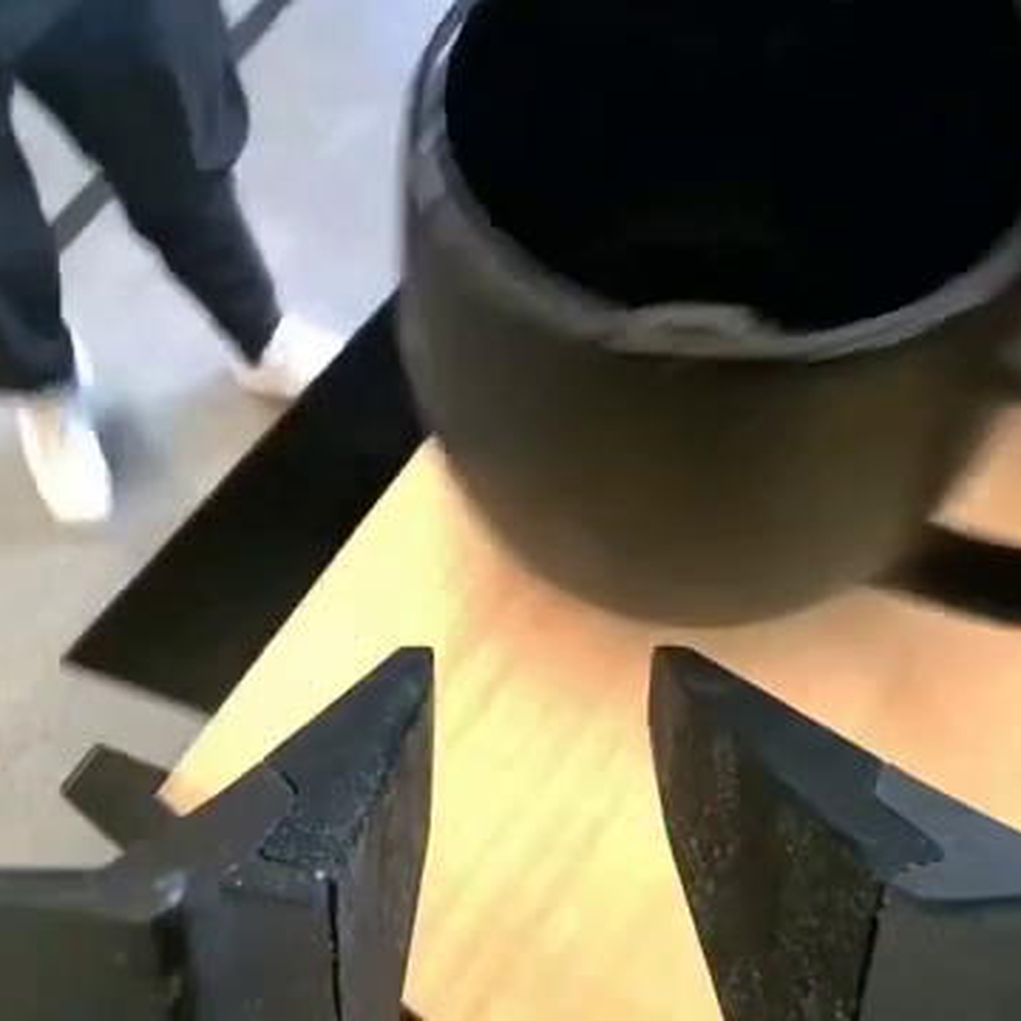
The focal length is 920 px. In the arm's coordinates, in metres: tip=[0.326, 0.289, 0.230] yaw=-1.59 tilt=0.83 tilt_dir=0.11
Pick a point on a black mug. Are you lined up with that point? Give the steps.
Black mug: pixel (744, 197)
Going straight down, the gripper lands at: (567, 805)
Error right in the picture ≈ 0.037 m
Error up in the picture ≈ 0.087 m
Picture right, in the arm's axes = (cos(yaw), sin(yaw)) = (cos(-1.59), sin(-1.59)) = (-0.019, -1.000)
Picture up, in the arm's axes = (-sin(yaw), cos(yaw)) = (1.000, -0.019)
Move = error right × picture right + error up × picture up = 0.037 × (-0.019, -1.000) + 0.087 × (1.000, -0.019) = (0.086, -0.039) m
Target = tip + move = (0.326, 0.289) + (0.086, -0.039) = (0.412, 0.250) m
Distance to move = √(0.086² + (-0.039)²) = 0.094 m
Lined up (within 0.02 m)? 0.094 ≥ 0.02, so no
